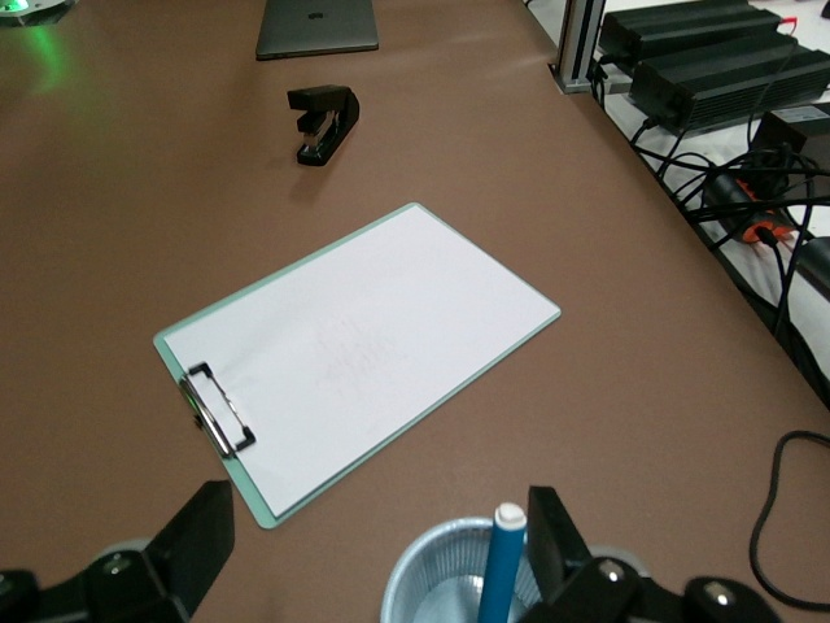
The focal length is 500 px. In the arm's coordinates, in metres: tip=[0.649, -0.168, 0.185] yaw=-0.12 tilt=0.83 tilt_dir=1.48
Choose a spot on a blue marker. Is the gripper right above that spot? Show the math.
Blue marker: at (499, 571)
Where the gripper would land: (402, 569)
Error right in the image ≈ 0.046 m
Error up in the image ≈ -0.002 m
Image right, in the arm's axes = (cos(yaw), sin(yaw)) = (cos(-0.12), sin(-0.12)) = (0.993, -0.120)
Image up, in the arm's axes = (-sin(yaw), cos(yaw)) = (0.120, 0.993)
Move = error right × image right + error up × image up = 0.046 × (0.993, -0.120) + (-0.002) × (0.120, 0.993) = (0.045, -0.008) m
New position = tip + move = (0.649, -0.168) + (0.045, -0.008) = (0.694, -0.176) m
Length of the move = √(0.045² + (-0.008)²) = 0.046 m
Lined up (within 0.02 m)? 0.046 ≥ 0.02, so no
